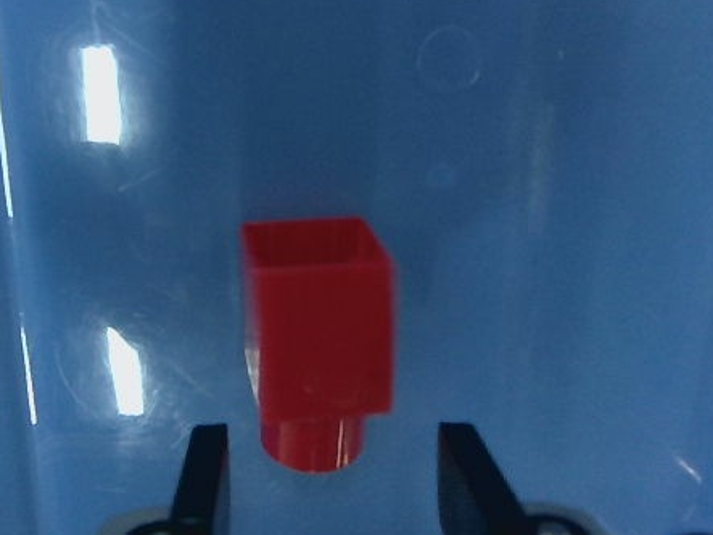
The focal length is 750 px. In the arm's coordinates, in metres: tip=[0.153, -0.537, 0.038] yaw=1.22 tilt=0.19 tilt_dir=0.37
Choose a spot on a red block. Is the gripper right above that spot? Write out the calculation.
Red block: at (314, 342)
Spot straight below the gripper: (302, 377)
Gap right in the image ~ -0.003 m
Gap up in the image ~ 0.026 m
Image right, in the arm's axes = (cos(yaw), sin(yaw)) = (cos(1.22), sin(1.22)) = (0.344, 0.939)
Image up, in the arm's axes = (-sin(yaw), cos(yaw)) = (-0.939, 0.344)
Move = gap right * image right + gap up * image up = -0.003 * (0.344, 0.939) + 0.026 * (-0.939, 0.344) = (-0.025, 0.006) m
Goal = tip + move = (0.153, -0.537) + (-0.025, 0.006) = (0.128, -0.531) m
Distance to move = sqrt((-0.025)**2 + 0.006**2) = 0.026 m
Lined up (within 0.02 m)? 0.026 >= 0.02, so no
